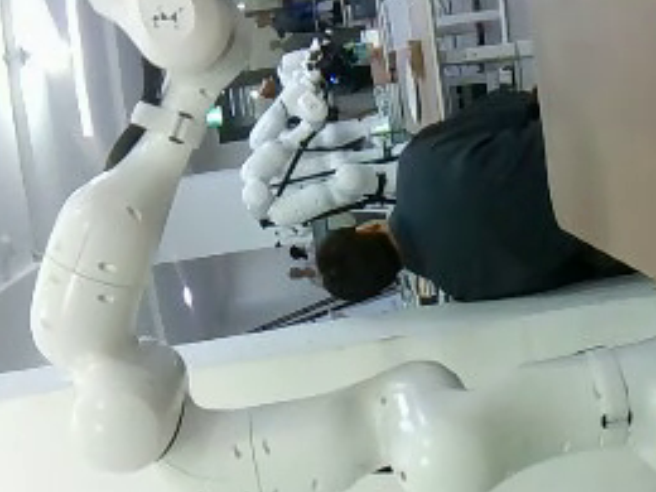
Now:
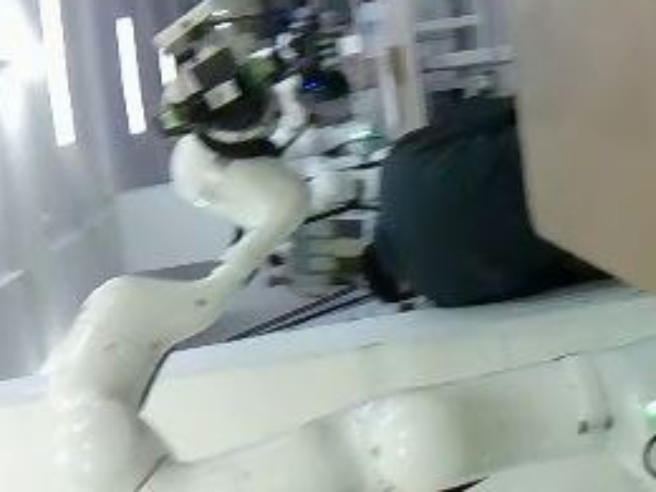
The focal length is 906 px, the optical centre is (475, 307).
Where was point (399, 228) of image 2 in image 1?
[420, 221]
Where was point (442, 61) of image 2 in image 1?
[463, 56]
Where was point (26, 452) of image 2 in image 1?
[46, 443]
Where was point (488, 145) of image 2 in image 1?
[511, 139]
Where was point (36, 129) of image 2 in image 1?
[57, 121]
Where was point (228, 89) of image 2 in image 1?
moved
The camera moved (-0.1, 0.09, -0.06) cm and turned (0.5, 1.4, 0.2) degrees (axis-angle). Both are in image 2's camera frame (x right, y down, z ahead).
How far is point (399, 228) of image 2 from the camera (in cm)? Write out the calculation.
In image 1: (420, 221)
Lens distortion: small
Corrected for the turn = (420, 221) rotated by (-0.5, -1.4, -0.2) degrees = (398, 229)
Disparity in x = 398 - 399 = -1 px, too small to triangulate
Estimated depth ~ 224.9 cm
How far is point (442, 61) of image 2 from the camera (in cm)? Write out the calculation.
In image 1: (463, 56)
Lens distortion: too large to triangulate
Estimated depth ~ 487.8 cm
